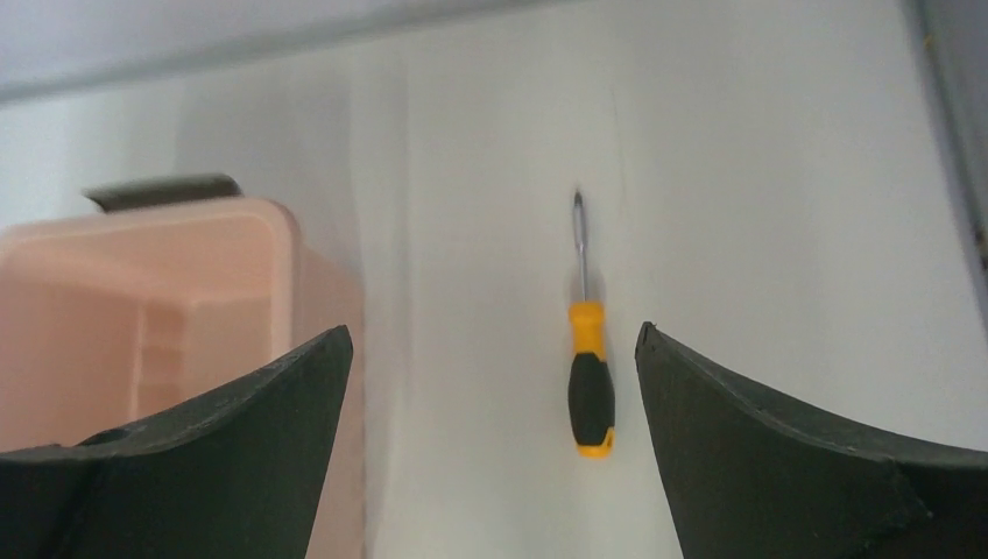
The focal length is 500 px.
Prompt: Alignment check: must the bin at (176, 316) move left or right in the picture to be in line with the fixed gripper?
Response: right

Prompt: Is the bin at (176, 316) to the right of the screwdriver at (588, 373) or to the left of it, in the image?
Response: left

Prompt: Would moving the gripper ahead by 20 centimeters carry its fingertips past the screwdriver at (588, 373)?
Response: yes

